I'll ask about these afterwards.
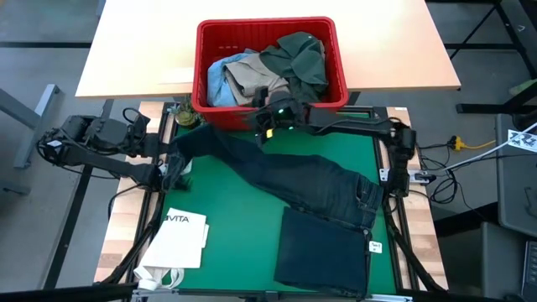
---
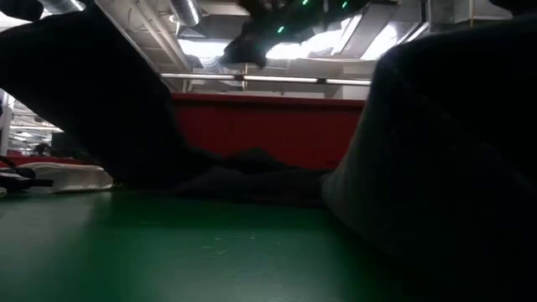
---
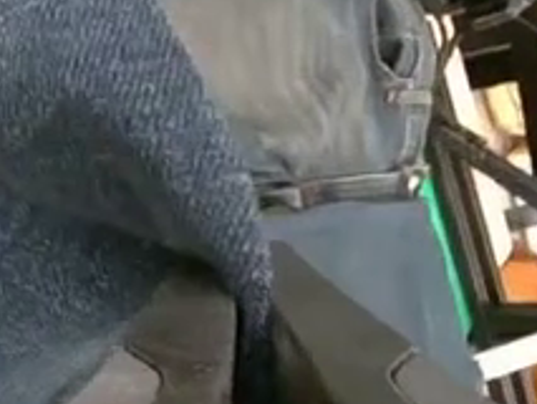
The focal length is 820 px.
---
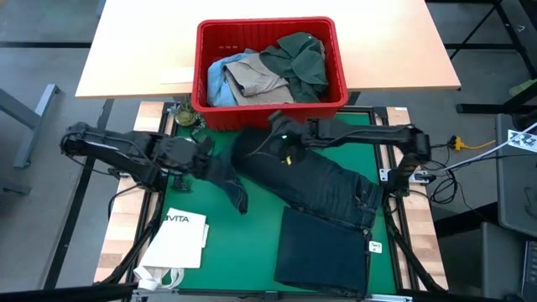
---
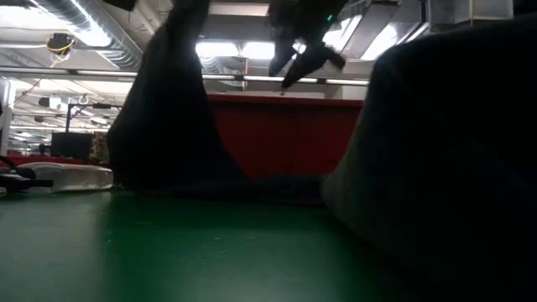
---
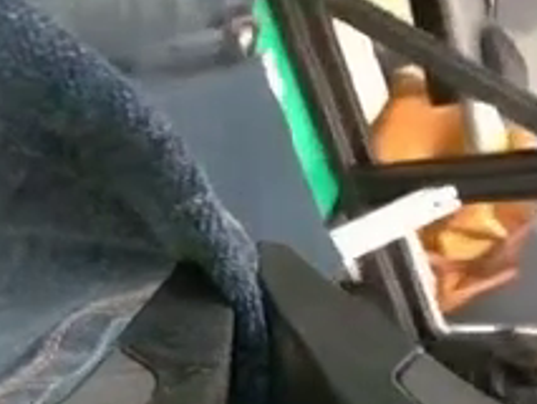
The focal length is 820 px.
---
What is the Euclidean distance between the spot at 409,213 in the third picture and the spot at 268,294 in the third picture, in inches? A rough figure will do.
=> 26
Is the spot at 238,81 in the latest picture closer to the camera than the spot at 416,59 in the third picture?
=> Yep
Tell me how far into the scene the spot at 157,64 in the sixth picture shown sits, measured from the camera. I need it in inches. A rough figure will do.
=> 21
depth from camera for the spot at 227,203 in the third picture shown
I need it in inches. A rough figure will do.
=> 4
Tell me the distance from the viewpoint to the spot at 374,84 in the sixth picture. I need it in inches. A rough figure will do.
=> 33
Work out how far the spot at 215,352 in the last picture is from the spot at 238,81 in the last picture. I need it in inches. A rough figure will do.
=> 20
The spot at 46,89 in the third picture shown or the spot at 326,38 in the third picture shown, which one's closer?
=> spot at 46,89 in the third picture shown
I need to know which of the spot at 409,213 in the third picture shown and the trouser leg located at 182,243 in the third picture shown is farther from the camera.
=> spot at 409,213 in the third picture shown
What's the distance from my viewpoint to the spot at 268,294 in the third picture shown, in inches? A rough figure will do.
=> 3
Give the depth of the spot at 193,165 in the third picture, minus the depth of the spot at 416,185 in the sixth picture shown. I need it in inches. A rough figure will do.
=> -26
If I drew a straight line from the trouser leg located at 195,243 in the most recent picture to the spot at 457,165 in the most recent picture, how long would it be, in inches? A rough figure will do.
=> 26
